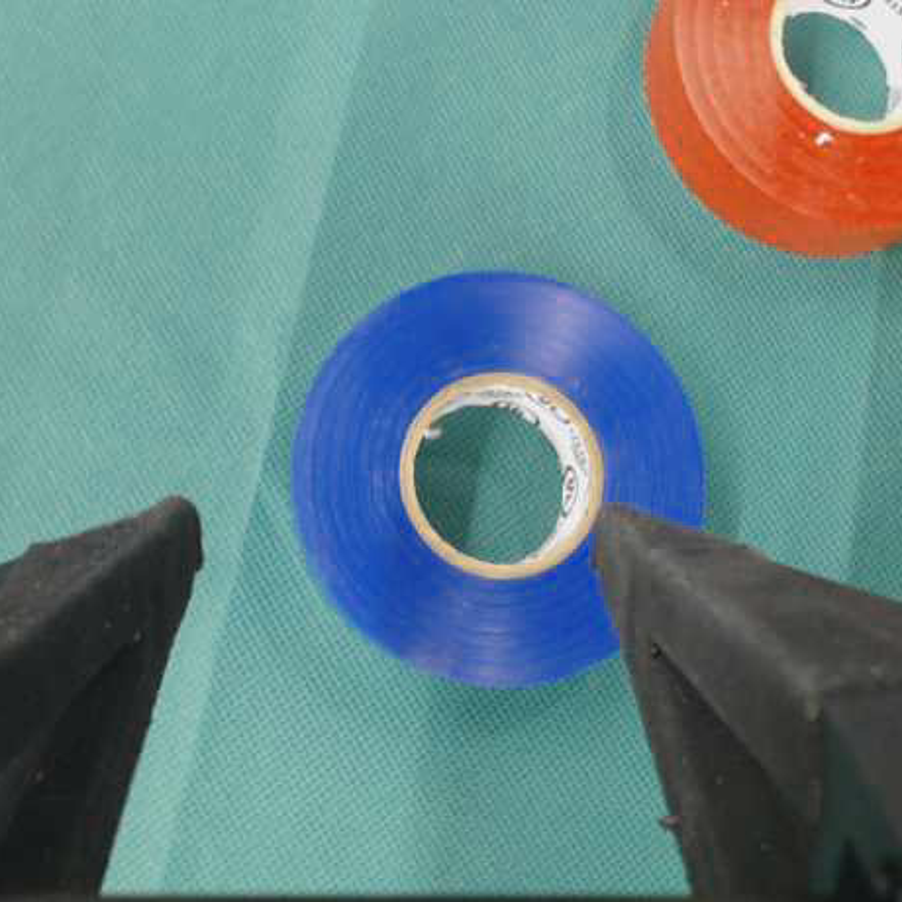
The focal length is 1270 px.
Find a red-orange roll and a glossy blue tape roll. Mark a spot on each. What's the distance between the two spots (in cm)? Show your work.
Red-orange roll: pixel (812, 181), depth: about 24.2 cm
Glossy blue tape roll: pixel (524, 344), depth: about 23.0 cm
Difference in the image plane: about 6.4 cm
Depth difference = 24.2 - 23.0 = 1.2 cm
Total distance = sqrt(difference in the image plane^2 + depth difference^2) = sqrt(6.4^2 + 1.2^2) = 6.5 cm
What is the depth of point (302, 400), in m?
0.242
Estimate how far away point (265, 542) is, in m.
0.237
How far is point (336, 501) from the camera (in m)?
0.222
